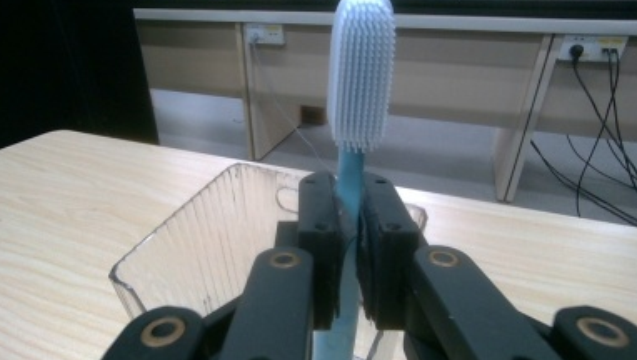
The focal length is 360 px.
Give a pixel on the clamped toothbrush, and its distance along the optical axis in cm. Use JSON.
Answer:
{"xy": [361, 60], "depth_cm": 7.4}

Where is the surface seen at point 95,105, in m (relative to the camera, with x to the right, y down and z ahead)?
(-0.811, -0.271, 1.288)

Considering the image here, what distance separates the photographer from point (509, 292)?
27.7 cm

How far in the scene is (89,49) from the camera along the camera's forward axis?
3.942ft

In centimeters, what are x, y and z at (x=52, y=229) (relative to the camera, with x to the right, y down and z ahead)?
(-25.7, 4.8, 34.0)

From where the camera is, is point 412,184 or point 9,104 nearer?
point 9,104

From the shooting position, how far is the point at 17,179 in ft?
1.40

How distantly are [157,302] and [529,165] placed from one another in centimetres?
196.9

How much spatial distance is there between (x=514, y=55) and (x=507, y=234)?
1122 mm

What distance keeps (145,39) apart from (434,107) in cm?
136.1

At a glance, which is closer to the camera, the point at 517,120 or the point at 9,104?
the point at 9,104

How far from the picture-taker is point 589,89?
1.19 metres

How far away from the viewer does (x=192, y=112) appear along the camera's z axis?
246.5 cm

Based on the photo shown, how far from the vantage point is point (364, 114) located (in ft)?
0.25

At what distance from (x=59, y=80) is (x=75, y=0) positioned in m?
0.28

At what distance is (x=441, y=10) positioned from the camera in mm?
852

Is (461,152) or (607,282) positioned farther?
(461,152)

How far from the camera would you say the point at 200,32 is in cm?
157.4
